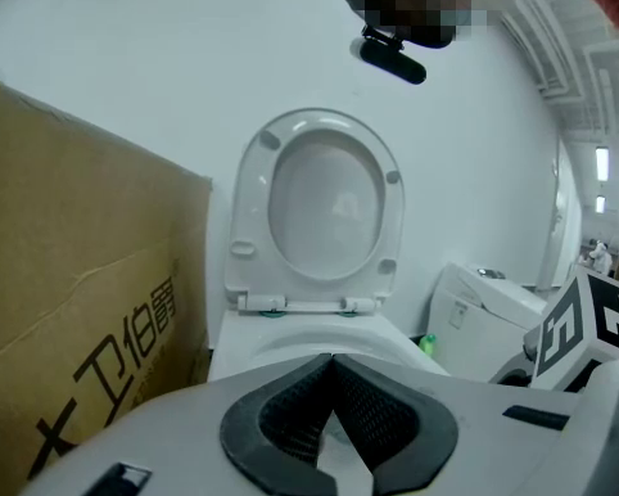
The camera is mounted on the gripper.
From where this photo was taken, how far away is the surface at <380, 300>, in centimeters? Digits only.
40.1
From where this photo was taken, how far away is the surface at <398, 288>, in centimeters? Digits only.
73.3
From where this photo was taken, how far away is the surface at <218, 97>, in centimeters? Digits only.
45.6
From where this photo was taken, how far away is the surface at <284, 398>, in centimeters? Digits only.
6.6
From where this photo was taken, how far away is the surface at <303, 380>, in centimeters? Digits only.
7.6
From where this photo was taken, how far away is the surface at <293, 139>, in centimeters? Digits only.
32.5
